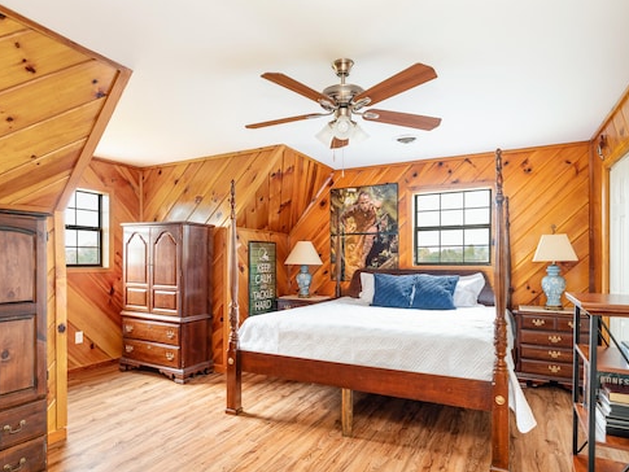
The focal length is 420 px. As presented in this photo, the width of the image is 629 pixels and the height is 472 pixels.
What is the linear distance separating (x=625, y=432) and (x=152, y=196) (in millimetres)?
5022

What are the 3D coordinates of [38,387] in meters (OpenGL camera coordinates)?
(-1.59, -0.87, -2.35)

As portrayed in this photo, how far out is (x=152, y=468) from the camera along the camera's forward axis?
2506 mm

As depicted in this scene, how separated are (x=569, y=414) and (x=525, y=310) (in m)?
0.99

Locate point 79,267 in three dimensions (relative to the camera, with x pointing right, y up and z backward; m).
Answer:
(-2.61, -0.35, -4.55)

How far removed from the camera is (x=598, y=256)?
418 cm

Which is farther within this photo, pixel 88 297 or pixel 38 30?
pixel 88 297

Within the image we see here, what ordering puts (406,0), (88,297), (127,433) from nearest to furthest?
(406,0) < (127,433) < (88,297)

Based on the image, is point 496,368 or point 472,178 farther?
point 472,178

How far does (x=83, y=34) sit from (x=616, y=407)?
2857 millimetres

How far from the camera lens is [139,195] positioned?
5295mm

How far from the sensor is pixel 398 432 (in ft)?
10.2

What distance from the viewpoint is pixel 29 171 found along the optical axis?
2606mm

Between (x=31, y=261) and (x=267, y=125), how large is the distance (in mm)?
1627

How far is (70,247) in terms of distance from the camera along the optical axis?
4530 mm

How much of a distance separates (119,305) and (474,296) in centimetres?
404

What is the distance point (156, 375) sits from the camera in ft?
14.5

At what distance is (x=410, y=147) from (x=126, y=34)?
306cm

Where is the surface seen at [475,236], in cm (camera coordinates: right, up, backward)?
(183, -1, -486)

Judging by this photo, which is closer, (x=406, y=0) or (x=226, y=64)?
(x=406, y=0)

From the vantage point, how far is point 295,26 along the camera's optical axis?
80.9 inches

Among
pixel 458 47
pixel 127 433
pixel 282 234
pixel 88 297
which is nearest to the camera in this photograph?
pixel 458 47

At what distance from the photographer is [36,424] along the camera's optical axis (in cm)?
233
